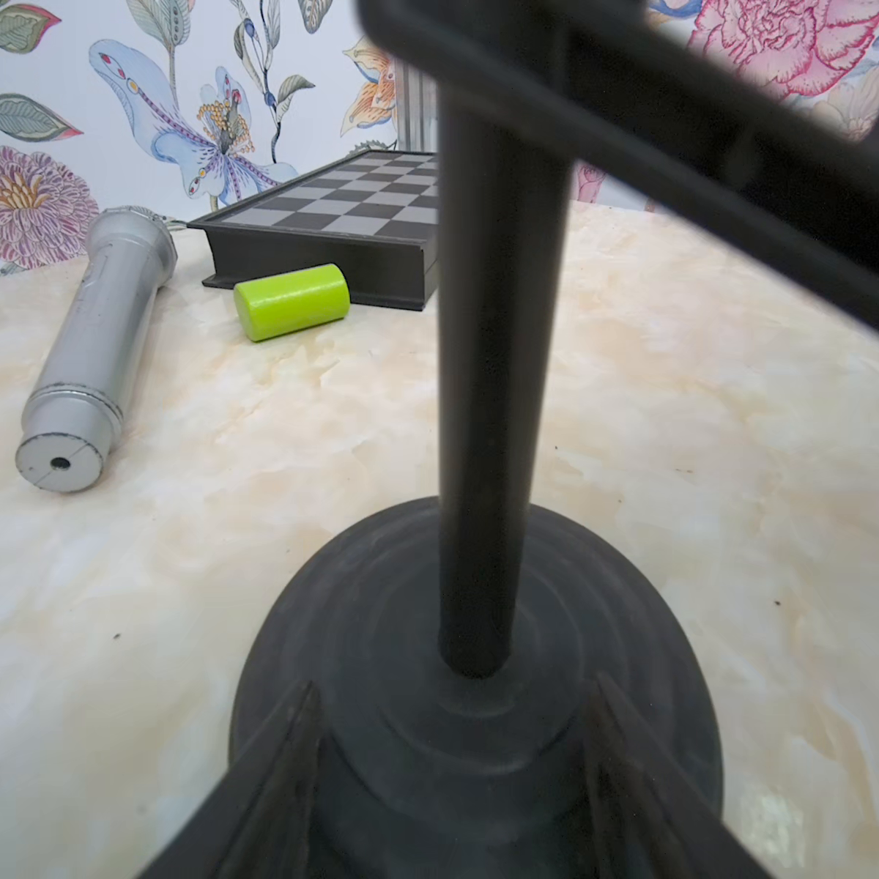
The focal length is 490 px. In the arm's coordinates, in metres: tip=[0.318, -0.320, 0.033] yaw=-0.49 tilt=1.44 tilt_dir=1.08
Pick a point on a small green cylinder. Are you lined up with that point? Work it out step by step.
Small green cylinder: pixel (283, 303)
Where the gripper would land, going straight down: (455, 707)
Offset right in the picture ≈ -0.094 m
Offset up in the picture ≈ 0.207 m
Picture right, in the arm's axes = (cos(yaw), sin(yaw)) = (cos(-0.49), sin(-0.49)) = (0.882, -0.471)
Picture up, in the arm's axes = (-sin(yaw), cos(yaw)) = (0.471, 0.882)
Move = offset right * picture right + offset up * picture up = -0.094 * (0.882, -0.471) + 0.207 * (0.471, 0.882) = (0.015, 0.227) m
Target = tip + move = (0.318, -0.320) + (0.015, 0.227) = (0.333, -0.093) m
Distance to move = sqrt(0.015^2 + 0.227^2) = 0.227 m
Lined up (within 0.02 m)? 0.227 >= 0.02, so no
